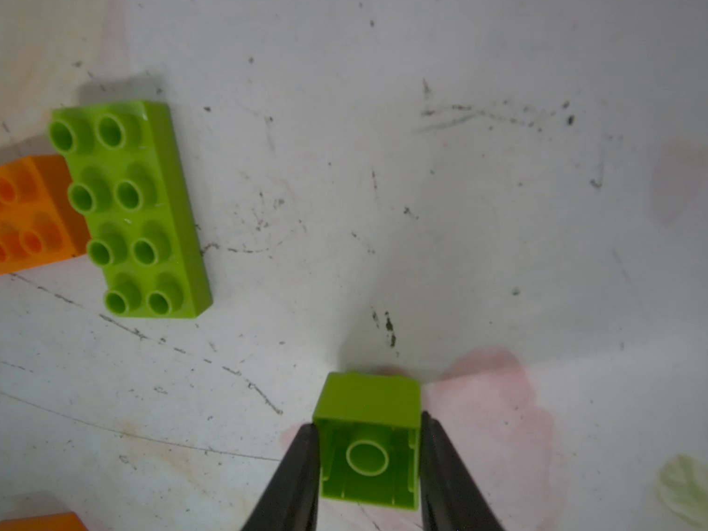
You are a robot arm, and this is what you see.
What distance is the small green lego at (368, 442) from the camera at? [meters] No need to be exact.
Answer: 0.09 m
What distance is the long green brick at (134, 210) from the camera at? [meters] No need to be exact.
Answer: 0.09 m
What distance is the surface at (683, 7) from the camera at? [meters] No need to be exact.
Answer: 0.07 m
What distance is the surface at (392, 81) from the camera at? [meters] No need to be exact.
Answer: 0.08 m
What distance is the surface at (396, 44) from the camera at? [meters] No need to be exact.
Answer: 0.08 m
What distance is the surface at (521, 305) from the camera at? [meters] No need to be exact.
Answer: 0.10 m
